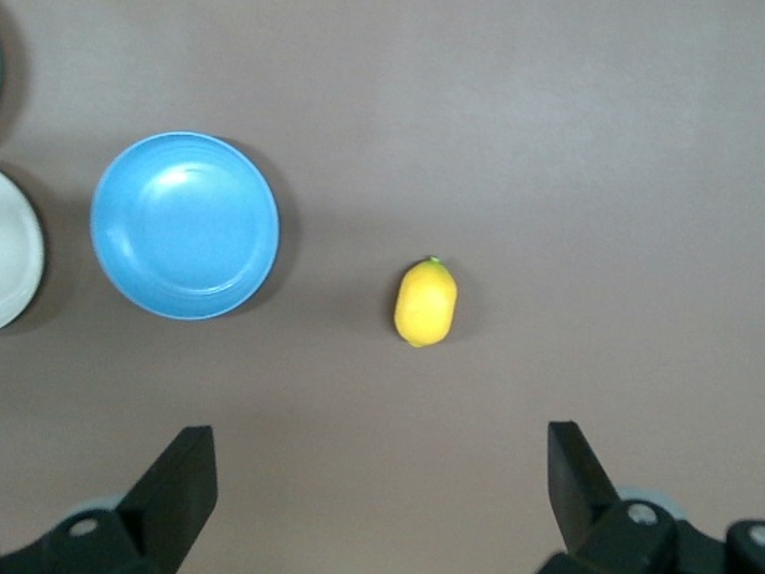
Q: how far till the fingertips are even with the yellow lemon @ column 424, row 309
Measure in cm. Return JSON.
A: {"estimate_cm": 38.5}
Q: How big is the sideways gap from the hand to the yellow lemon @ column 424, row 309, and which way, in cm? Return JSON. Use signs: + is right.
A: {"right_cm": 1.9}
